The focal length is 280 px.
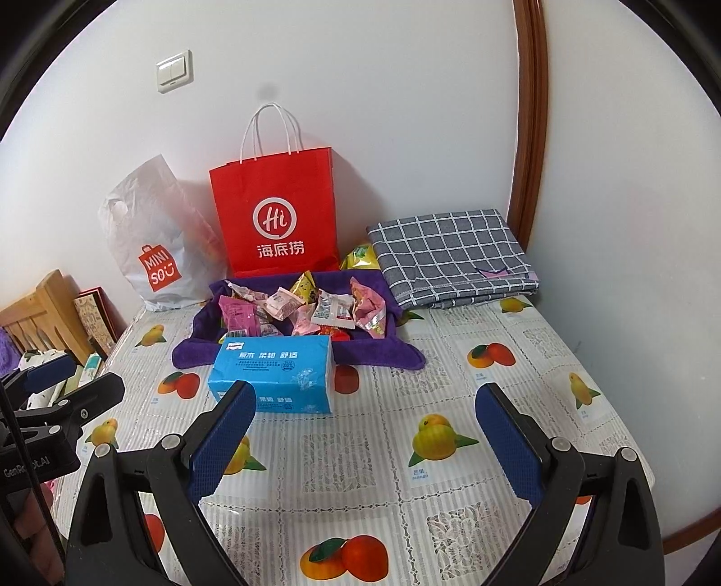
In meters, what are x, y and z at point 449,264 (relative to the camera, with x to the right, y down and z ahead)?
(0.170, -0.086, 0.551)

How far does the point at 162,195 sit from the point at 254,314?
0.993ft

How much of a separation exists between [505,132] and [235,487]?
843 mm

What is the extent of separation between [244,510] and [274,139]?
62.7 cm

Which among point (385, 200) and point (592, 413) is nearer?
point (592, 413)

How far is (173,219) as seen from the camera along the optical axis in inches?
16.26

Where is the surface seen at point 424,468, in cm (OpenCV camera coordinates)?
(6.4, 17.6, 26.1)

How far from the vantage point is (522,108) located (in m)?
0.46

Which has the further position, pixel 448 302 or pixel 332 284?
pixel 332 284

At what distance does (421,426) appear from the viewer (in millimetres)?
309

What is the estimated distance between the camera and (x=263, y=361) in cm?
32.0

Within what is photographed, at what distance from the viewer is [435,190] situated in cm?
60.0

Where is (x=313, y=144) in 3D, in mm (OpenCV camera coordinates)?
(-111, -339, 506)

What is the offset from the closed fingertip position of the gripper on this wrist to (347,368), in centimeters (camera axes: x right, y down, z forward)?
(-2.8, 5.2, 26.2)

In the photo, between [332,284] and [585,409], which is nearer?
[585,409]

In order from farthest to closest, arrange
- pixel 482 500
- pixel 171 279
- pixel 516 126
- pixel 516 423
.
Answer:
pixel 516 126
pixel 171 279
pixel 482 500
pixel 516 423

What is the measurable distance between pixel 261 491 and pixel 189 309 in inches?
17.21

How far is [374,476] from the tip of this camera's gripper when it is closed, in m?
0.19

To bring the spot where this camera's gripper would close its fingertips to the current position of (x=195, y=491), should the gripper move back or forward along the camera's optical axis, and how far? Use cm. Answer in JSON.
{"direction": "back", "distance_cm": 7.7}

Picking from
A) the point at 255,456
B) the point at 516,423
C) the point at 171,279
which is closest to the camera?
the point at 516,423

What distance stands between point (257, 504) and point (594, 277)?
0.69 metres

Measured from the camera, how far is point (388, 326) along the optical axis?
1.352ft

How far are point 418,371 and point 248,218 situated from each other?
402 millimetres

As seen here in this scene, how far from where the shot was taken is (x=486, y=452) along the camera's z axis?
26.8 centimetres

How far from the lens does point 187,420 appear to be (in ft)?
0.99

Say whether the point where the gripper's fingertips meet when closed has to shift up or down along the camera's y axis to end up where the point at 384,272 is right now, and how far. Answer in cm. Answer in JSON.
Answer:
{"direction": "up", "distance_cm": 10.0}

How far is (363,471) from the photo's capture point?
0.860 feet
